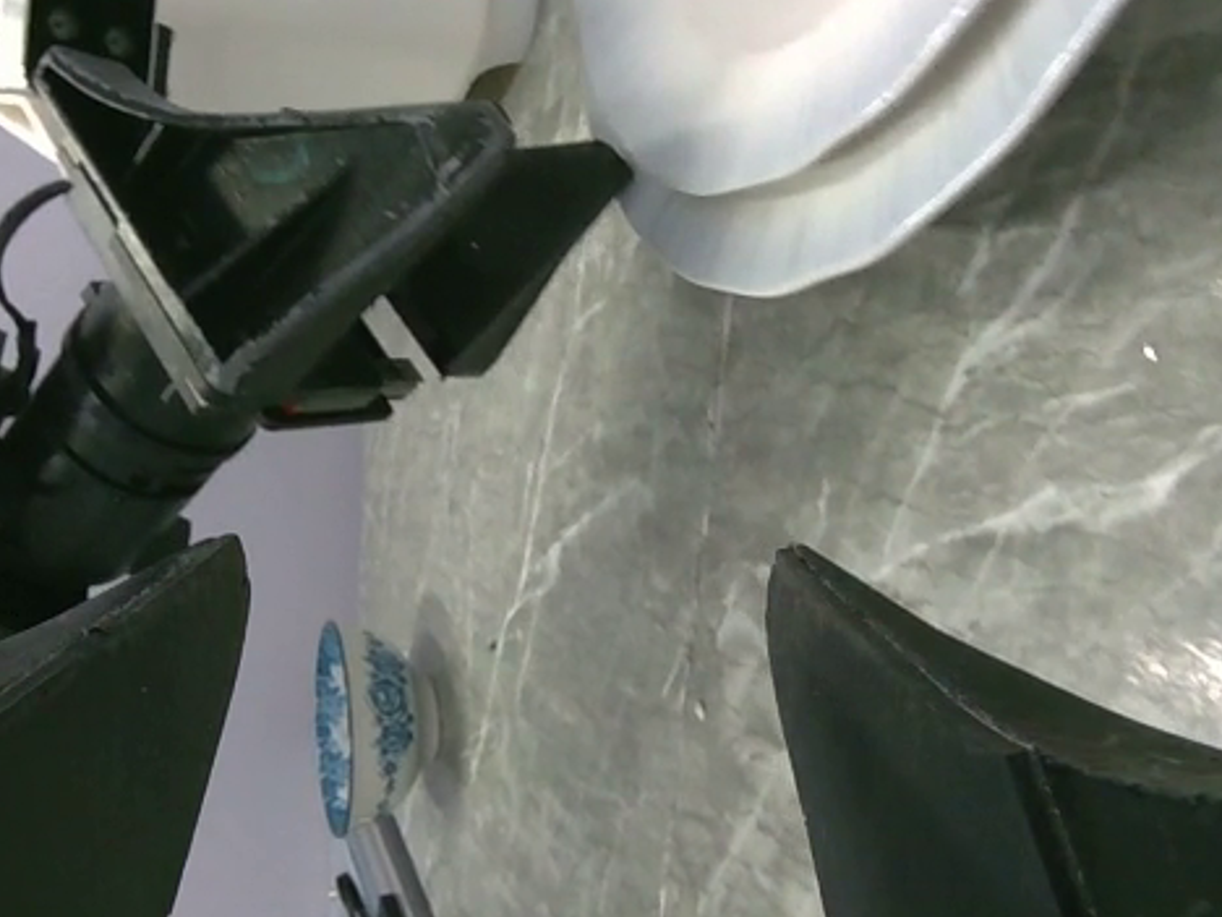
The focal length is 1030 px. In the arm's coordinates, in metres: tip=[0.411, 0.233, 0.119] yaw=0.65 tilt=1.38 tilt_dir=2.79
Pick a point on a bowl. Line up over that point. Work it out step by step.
Bowl: pixel (374, 704)
Where the gripper would land: (1062, 557)
Offset right in the picture ~ -0.403 m
Offset up in the picture ~ -0.086 m
Picture right, in the arm's axes = (cos(yaw), sin(yaw)) = (cos(0.65), sin(0.65)) = (0.796, 0.605)
Picture up, in the arm's axes = (-sin(yaw), cos(yaw)) = (-0.605, 0.796)
Move = offset right * picture right + offset up * picture up = -0.403 * (0.796, 0.605) + (-0.086) * (-0.605, 0.796) = (-0.269, -0.312) m
Goal = tip + move = (0.411, 0.233) + (-0.269, -0.312) = (0.142, -0.079) m
Length of the move = sqrt((-0.269)**2 + (-0.312)**2) = 0.412 m
Lined up before the move (within 0.02 m)? 0.412 >= 0.02, so no
